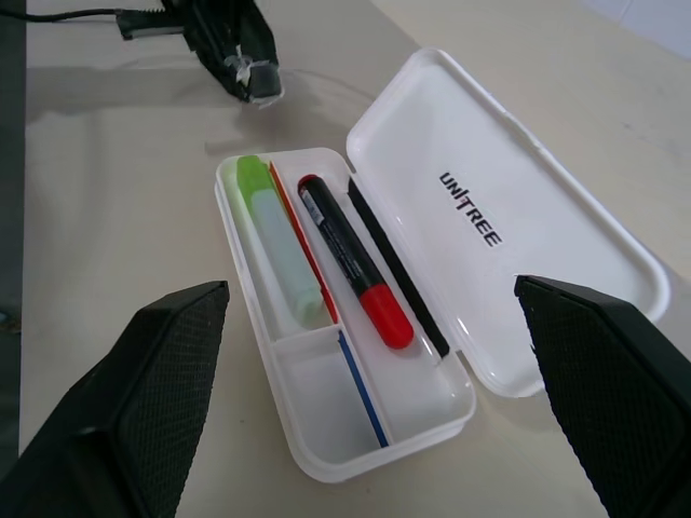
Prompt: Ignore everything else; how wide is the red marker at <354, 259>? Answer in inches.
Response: 0.7 inches

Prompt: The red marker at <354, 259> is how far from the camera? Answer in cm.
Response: 24.2 centimeters

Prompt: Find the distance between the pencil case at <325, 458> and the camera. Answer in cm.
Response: 19.2 centimeters

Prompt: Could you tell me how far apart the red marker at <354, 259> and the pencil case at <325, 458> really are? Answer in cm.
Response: 10.4 centimeters

